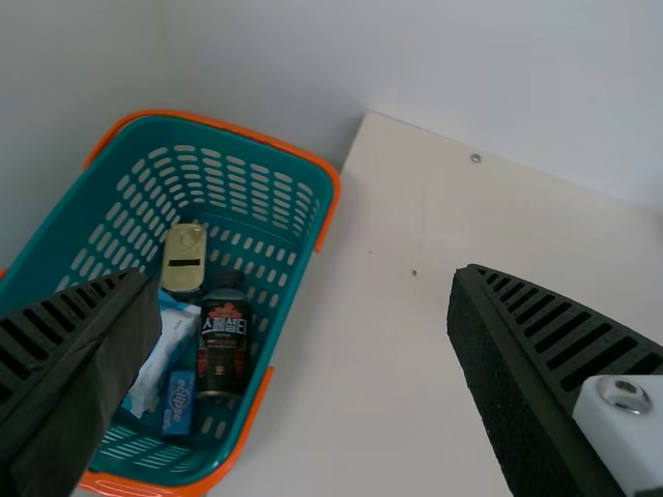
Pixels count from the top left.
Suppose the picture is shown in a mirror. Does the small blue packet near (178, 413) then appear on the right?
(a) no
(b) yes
b
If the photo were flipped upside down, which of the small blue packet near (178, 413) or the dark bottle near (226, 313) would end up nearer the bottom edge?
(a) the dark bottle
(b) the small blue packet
a
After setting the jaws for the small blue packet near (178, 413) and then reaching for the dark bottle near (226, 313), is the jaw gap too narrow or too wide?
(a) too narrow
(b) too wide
a
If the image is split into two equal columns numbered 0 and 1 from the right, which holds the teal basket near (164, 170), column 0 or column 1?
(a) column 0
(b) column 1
b
